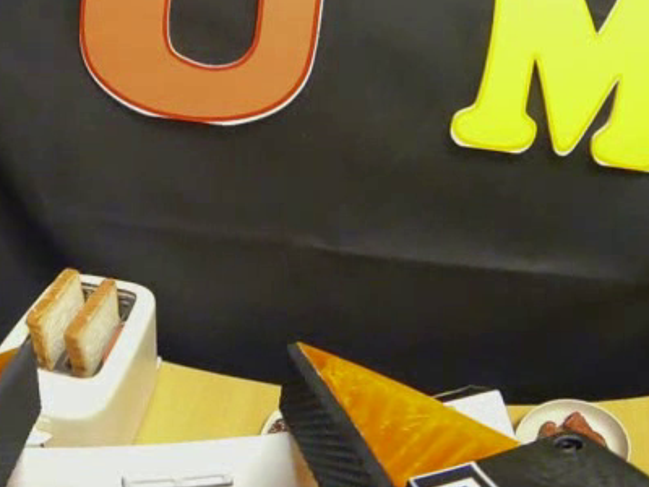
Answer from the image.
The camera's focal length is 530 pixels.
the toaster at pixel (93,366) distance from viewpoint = 402 millimeters
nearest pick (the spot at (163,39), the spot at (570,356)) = the spot at (163,39)
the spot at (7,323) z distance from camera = 667 millimeters
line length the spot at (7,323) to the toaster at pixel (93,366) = 381 millimeters
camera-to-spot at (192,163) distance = 554 millimeters
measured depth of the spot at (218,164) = 557 millimeters
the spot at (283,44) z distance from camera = 497 millimeters
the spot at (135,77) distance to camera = 499 millimeters
